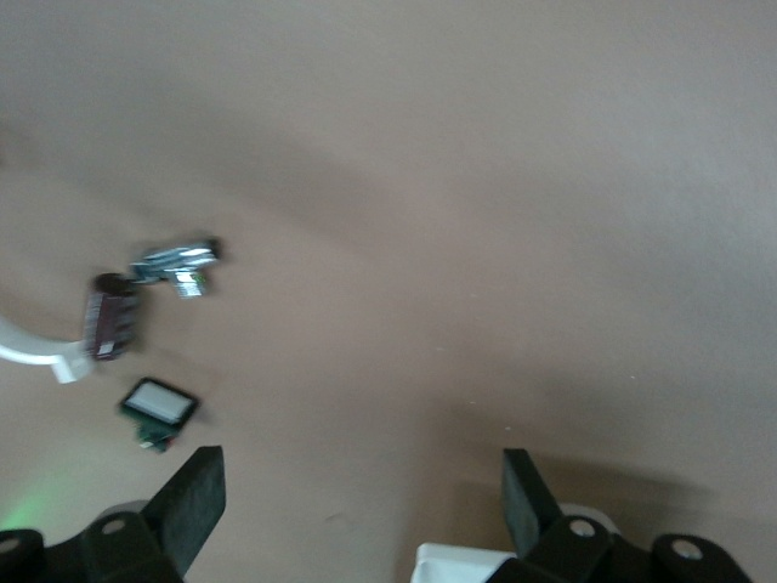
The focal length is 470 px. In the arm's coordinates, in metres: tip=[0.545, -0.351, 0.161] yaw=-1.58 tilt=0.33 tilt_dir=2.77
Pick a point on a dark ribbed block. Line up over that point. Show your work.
Dark ribbed block: pixel (113, 317)
Where the gripper would land: (406, 291)
Offset right in the image ≈ -0.208 m
Offset up in the image ≈ -0.018 m
Image right, in the arm's axes = (cos(yaw), sin(yaw)) = (cos(-1.58), sin(-1.58)) = (-0.009, -1.000)
Image up, in the arm's axes = (-sin(yaw), cos(yaw)) = (1.000, -0.009)
Move = offset right × image right + offset up × image up = -0.208 × (-0.009, -1.000) + (-0.018) × (1.000, -0.009) = (-0.016, 0.208) m
Target = tip + move = (0.545, -0.351) + (-0.016, 0.208) = (0.529, -0.143) m
Distance to move = √((-0.016)² + 0.208²) = 0.209 m
Lined up before moving (within 0.02 m)? 0.209 ≥ 0.02, so no
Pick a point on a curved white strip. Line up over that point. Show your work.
Curved white strip: pixel (30, 358)
Where the gripper would land: (406, 291)
Offset right in the image ≈ -0.291 m
Offset up in the image ≈ -0.058 m
Image right, in the arm's axes = (cos(yaw), sin(yaw)) = (cos(-1.58), sin(-1.58)) = (-0.009, -1.000)
Image up, in the arm's axes = (-sin(yaw), cos(yaw)) = (1.000, -0.009)
Move = offset right × image right + offset up × image up = -0.291 × (-0.009, -1.000) + (-0.058) × (1.000, -0.009) = (-0.055, 0.292) m
Target = tip + move = (0.545, -0.351) + (-0.055, 0.292) = (0.490, -0.059) m
Distance to move = √((-0.055)² + 0.292²) = 0.297 m
Lined up before moving (within 0.02 m)? 0.297 ≥ 0.02, so no
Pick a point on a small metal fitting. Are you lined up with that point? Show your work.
Small metal fitting: pixel (177, 259)
Where the gripper would land: (406, 291)
Offset right in the image ≈ -0.152 m
Offset up in the image ≈ 0.026 m
Image right, in the arm's axes = (cos(yaw), sin(yaw)) = (cos(-1.58), sin(-1.58)) = (-0.009, -1.000)
Image up, in the arm's axes = (-sin(yaw), cos(yaw)) = (1.000, -0.009)
Move = offset right × image right + offset up × image up = -0.152 × (-0.009, -1.000) + 0.026 × (1.000, -0.009) = (0.027, 0.152) m
Target = tip + move = (0.545, -0.351) + (0.027, 0.152) = (0.572, -0.199) m
Distance to move = √(0.027² + 0.152²) = 0.154 m
Lined up (within 0.02 m)? 0.154 ≥ 0.02, so no
